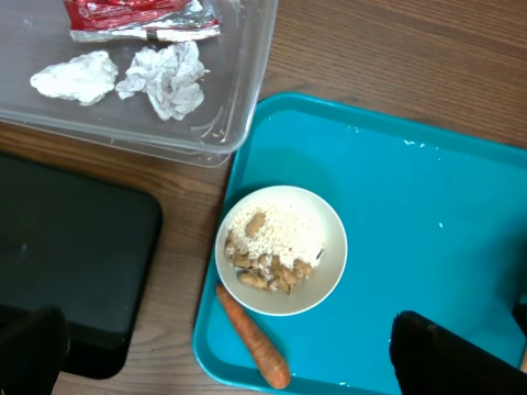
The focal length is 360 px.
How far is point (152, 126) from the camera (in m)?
0.345
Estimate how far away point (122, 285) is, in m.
0.363
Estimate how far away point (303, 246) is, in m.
0.346
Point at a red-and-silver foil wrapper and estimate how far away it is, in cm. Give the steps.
Position in the image: (175, 21)
Edges: (71, 21), (219, 21)
Apparent size = 219 − 71 = 148 px
Real size ≈ 12.3 cm
Depth = focal length × real size ÷ apparent size = 360 × 12.3 ÷ 148 = 29.9 cm
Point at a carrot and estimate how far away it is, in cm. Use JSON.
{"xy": [269, 360], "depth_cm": 35.2}
